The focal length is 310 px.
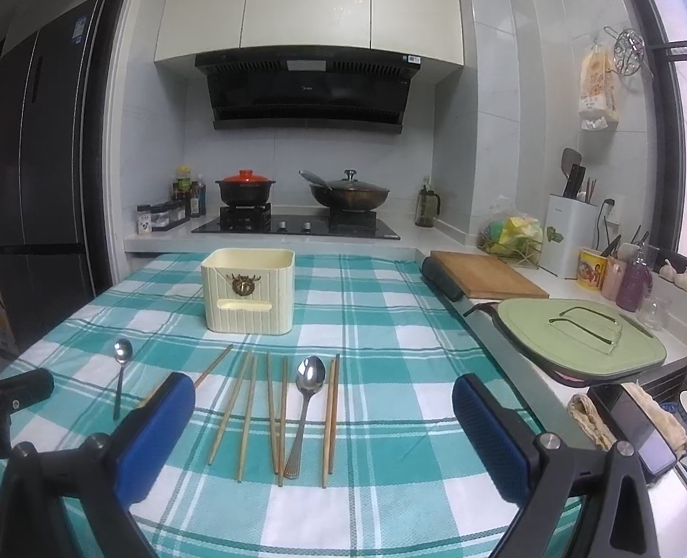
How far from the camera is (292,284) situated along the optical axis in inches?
20.79

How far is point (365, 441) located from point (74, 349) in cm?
49.9

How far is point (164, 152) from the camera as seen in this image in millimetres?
1121

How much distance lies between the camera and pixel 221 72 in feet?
3.303

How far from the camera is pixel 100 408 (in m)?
0.287

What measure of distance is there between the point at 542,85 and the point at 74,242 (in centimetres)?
174.8

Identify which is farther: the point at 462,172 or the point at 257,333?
the point at 462,172

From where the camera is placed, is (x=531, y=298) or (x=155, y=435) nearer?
(x=155, y=435)

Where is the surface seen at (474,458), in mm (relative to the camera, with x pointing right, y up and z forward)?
(151, -199, 286)

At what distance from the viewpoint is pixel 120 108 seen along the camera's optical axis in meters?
0.728

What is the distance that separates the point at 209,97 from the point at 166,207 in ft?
2.127

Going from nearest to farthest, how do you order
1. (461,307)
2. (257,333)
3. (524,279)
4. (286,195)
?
(257,333), (461,307), (524,279), (286,195)

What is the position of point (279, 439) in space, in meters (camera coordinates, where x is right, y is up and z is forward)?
(-0.068, -0.178, 0.307)

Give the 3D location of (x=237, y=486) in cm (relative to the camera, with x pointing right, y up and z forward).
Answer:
(-9.9, -20.0, 23.9)

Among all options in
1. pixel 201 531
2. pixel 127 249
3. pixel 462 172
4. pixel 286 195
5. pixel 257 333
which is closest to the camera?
pixel 201 531

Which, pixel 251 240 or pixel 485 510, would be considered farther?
pixel 251 240

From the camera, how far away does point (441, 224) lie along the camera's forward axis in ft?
4.229

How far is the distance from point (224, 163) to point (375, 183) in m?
0.737

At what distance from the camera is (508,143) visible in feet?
3.091

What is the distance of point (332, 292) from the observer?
28.76 inches

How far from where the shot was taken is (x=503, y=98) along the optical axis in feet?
2.905

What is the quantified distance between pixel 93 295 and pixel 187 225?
1.561 feet

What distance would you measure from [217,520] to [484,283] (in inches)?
24.41
